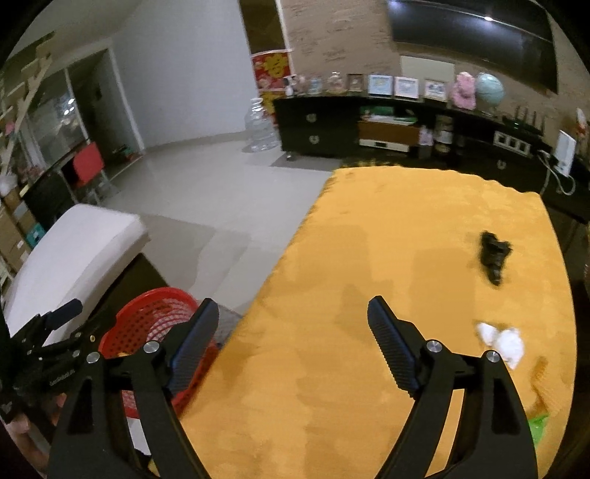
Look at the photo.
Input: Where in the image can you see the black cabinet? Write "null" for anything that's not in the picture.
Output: column 369, row 125
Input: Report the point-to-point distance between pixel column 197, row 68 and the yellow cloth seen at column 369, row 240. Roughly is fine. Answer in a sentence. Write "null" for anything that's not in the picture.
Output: The distance separating pixel column 197, row 68 and the yellow cloth seen at column 369, row 240 is roughly 238 cm.
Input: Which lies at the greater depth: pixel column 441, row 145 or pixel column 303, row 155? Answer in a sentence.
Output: Comparing pixel column 441, row 145 with pixel column 303, row 155, the object at greater depth is pixel column 303, row 155.
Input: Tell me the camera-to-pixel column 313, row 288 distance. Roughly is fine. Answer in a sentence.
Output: Pixel column 313, row 288 lies at roughly 28 cm from the camera.
